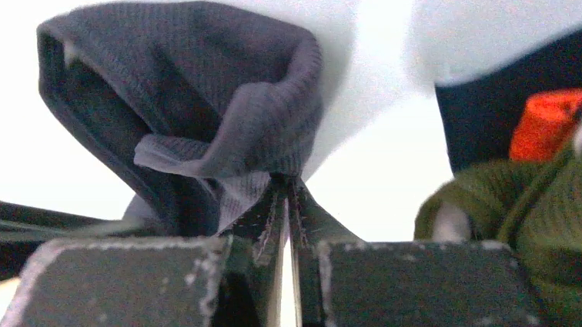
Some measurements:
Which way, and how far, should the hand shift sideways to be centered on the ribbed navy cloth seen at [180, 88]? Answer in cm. Something like 3.8 centimetres to the left.
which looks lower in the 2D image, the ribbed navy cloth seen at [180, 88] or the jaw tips In the 2D image, the jaw tips appear lower than the ribbed navy cloth seen at [180, 88].
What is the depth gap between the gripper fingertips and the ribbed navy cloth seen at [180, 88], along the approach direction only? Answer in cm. The ribbed navy cloth seen at [180, 88] is 0.9 centimetres ahead.
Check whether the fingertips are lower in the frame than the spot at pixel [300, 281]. No.
